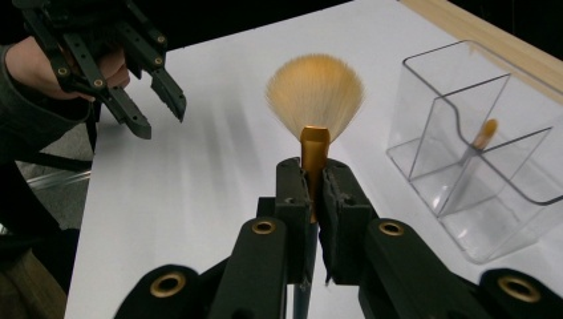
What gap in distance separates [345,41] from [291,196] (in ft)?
1.362

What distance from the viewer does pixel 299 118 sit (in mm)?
99

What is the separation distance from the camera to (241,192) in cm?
28.7

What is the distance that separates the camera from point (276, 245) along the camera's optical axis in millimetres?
63

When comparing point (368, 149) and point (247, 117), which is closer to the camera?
point (368, 149)

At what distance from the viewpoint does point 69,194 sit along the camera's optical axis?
1.195 m

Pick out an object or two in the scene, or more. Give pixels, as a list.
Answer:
- small brush (485, 133)

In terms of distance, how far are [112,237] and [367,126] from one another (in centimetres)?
28.3

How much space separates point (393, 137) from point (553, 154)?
0.360ft

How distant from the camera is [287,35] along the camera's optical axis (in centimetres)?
47.4

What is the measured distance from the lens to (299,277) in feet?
0.257

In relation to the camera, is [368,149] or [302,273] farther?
[368,149]

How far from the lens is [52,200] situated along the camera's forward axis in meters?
1.192

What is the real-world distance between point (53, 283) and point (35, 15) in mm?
307

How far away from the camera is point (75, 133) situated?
145.3 centimetres

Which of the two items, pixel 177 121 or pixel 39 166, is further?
pixel 39 166

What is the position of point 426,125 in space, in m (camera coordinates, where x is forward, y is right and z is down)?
(0.211, 0.107, -0.025)

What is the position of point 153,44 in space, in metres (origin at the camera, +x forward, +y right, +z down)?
(0.244, -0.109, -0.098)
